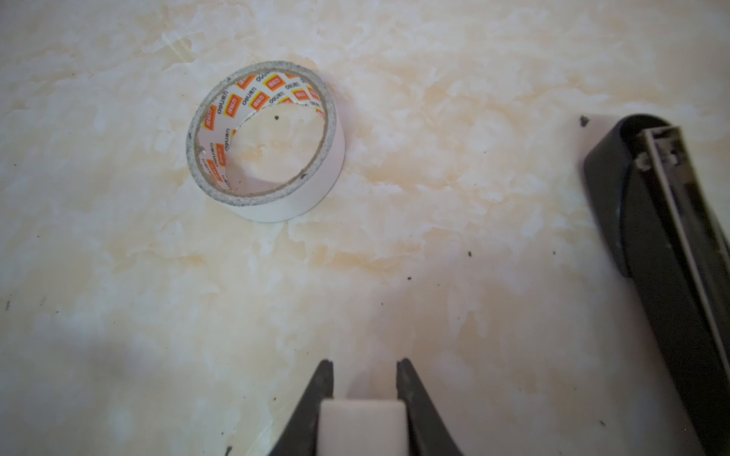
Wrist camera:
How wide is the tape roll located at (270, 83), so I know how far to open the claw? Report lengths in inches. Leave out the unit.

3.7

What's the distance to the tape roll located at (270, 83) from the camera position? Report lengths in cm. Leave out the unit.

16.4

